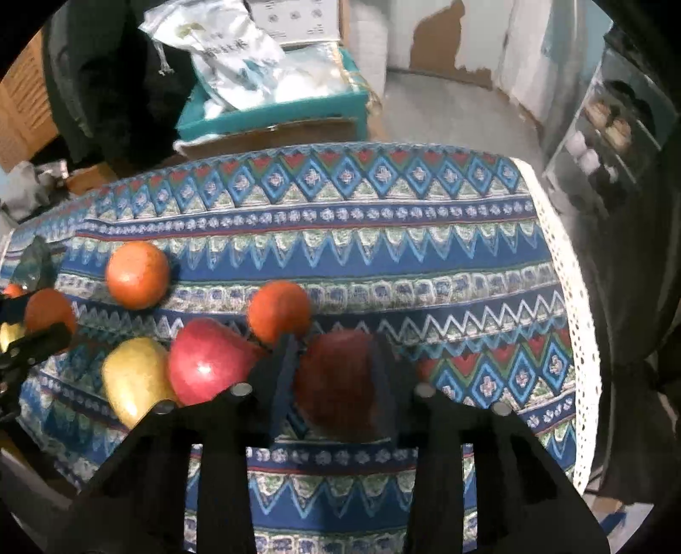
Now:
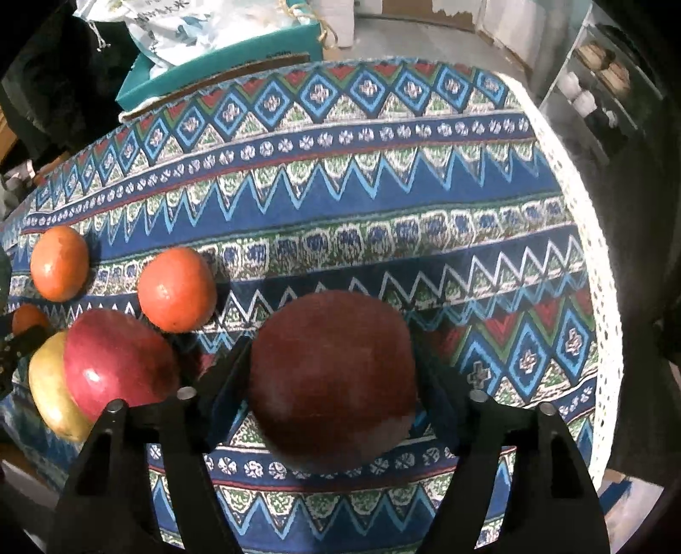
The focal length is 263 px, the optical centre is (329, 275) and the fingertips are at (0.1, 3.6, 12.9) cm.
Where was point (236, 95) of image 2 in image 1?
[316, 162]
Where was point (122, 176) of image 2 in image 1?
[204, 209]
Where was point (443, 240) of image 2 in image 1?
[466, 294]
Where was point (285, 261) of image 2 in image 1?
[359, 302]
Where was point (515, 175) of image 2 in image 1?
[519, 247]
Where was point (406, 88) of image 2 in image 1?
[445, 175]
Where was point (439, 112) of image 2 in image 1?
[468, 196]
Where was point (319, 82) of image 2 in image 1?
[383, 164]
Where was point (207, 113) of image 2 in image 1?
[291, 172]
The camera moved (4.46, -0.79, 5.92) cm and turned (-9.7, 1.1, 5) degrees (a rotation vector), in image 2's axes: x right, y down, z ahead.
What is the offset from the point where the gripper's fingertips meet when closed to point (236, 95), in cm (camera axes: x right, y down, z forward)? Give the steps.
Same point in image 1: (316, 162)
Lens distortion: too large to triangulate
Depth by eye ~ 16.4 cm
Right of the camera ~ -7.4 cm
Down from the camera ~ -14.4 cm
From the fingertips = (right, down, depth) - fingertips = (-7.4, -14.4, 16.4) - (0.1, 3.6, 12.9) = (-7.5, -18.0, 3.5) cm
Is that point where the fingertips would close? no
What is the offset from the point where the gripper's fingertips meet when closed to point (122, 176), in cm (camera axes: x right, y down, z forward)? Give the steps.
Same point in image 1: (204, 209)
Lens distortion: too large to triangulate
Depth by eye ~ 17.0 cm
Right of the camera ~ -18.7 cm
Down from the camera ~ -9.0 cm
From the fingertips = (right, down, depth) - fingertips = (-18.7, -9.0, 17.0) - (0.1, 3.6, 12.9) = (-18.8, -12.6, 4.1) cm
Is that point where the fingertips would close? no
